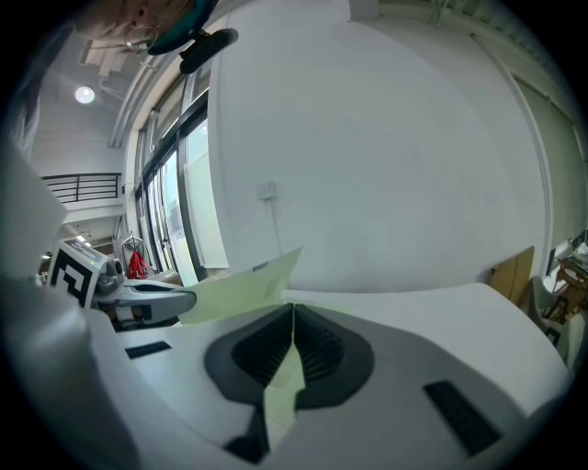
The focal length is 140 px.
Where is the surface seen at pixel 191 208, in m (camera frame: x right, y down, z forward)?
(-1.258, -0.329, 1.417)

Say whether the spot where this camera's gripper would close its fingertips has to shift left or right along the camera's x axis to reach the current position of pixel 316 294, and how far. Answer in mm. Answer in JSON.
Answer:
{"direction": "right", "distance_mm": 98}

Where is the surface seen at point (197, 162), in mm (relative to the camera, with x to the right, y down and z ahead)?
(-1150, -863, 1290)

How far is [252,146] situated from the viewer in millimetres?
645

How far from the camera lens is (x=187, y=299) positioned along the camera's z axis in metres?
0.151

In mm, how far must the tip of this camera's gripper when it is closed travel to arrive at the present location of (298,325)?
21

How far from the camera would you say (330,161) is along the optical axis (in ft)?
1.744

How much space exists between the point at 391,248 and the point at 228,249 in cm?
85.1

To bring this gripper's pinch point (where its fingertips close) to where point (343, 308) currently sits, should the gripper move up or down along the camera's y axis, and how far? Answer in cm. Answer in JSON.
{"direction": "down", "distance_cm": 20.2}

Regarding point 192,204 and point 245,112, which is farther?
point 192,204

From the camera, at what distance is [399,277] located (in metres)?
0.495

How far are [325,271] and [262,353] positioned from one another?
1.882ft

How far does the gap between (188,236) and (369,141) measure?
188.8 cm

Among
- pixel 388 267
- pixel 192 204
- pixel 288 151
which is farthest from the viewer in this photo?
pixel 192 204

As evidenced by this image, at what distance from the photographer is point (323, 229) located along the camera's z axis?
58.8cm

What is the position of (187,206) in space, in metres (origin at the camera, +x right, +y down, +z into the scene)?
(-1.314, -0.365, 1.410)

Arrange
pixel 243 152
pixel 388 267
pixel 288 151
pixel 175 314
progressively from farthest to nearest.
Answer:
1. pixel 243 152
2. pixel 288 151
3. pixel 388 267
4. pixel 175 314

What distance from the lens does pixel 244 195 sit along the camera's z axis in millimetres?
707

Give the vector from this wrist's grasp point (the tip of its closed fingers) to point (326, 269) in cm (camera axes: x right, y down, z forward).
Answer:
(14.7, 9.9, 50.5)

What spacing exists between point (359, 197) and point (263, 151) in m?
0.519

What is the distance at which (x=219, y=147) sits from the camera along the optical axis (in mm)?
719

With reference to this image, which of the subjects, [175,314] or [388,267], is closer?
[175,314]

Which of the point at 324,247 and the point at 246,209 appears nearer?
the point at 324,247

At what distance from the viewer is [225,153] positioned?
0.714 metres

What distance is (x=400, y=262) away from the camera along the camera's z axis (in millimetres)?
489

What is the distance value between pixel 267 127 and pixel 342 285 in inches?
34.21

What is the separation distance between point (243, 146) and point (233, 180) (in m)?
0.200
